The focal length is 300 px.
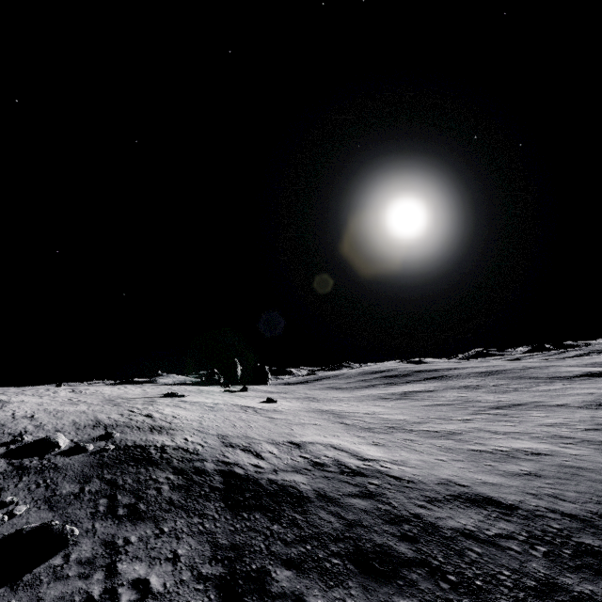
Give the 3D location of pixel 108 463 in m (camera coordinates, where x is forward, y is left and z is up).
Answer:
(15.17, 9.70, -8.18)

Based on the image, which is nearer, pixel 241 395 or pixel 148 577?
pixel 148 577

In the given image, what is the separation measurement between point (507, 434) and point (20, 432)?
32.4m

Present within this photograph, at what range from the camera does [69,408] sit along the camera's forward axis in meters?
23.8

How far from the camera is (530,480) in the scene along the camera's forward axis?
47.3 feet

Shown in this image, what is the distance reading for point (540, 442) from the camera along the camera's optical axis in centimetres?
1973

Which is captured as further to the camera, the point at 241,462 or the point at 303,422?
the point at 303,422

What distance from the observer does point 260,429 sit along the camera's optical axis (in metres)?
22.7

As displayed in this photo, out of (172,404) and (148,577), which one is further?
(172,404)

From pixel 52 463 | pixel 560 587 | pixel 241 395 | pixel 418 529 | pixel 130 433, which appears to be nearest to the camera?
pixel 560 587

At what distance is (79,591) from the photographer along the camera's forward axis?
320 inches

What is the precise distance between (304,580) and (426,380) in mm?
70203

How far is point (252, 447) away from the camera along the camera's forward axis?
18750 mm

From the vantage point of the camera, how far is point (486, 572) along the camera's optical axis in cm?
888

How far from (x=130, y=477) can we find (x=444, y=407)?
33.4 metres

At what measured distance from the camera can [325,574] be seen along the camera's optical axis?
898 cm

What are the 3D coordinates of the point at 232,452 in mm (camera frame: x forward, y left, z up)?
(17641, 3997, -8903)

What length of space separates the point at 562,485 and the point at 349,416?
19.7m

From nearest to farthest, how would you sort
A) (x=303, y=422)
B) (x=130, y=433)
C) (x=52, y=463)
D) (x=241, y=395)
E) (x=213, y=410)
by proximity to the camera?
1. (x=52, y=463)
2. (x=130, y=433)
3. (x=303, y=422)
4. (x=213, y=410)
5. (x=241, y=395)

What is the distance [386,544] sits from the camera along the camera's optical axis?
1022cm

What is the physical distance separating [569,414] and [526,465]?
15867 millimetres

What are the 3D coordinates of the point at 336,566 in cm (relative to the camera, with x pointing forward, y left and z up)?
(927, -109, -819)

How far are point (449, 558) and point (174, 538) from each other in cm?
905
